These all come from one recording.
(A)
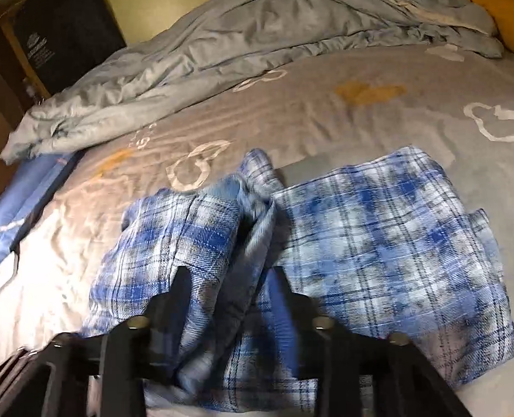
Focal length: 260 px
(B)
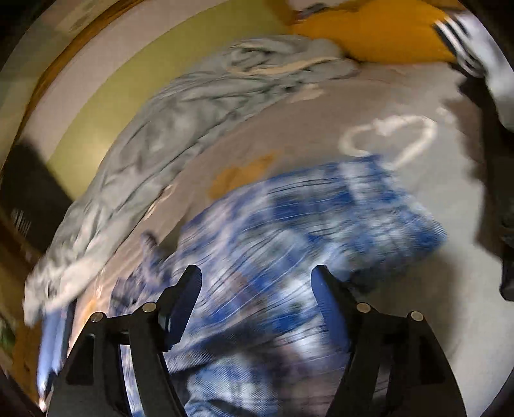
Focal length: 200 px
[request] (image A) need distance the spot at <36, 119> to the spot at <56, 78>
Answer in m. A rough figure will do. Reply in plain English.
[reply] Estimated: 0.51 m.
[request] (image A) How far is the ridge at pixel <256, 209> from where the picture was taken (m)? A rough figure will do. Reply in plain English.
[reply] Estimated at 0.22 m.
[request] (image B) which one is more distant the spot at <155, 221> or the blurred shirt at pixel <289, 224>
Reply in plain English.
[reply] The spot at <155, 221> sits farther back.
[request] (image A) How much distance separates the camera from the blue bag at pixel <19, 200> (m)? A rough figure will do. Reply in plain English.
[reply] Looks like 0.50 m.
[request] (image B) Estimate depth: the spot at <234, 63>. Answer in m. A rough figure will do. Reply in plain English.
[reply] Somewhere near 0.49 m.
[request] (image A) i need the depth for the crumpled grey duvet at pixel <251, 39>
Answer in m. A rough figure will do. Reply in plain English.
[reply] Roughly 0.60 m.
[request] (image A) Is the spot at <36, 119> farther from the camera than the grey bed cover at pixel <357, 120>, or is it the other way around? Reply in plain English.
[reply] Looks like the spot at <36, 119>.
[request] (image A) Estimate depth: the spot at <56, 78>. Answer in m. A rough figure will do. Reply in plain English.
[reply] 0.85 m from the camera.
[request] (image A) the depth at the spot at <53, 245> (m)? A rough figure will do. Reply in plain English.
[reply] The depth is 0.39 m.
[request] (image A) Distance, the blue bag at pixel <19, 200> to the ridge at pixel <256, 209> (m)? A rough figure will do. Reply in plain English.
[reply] The distance is about 0.72 m.
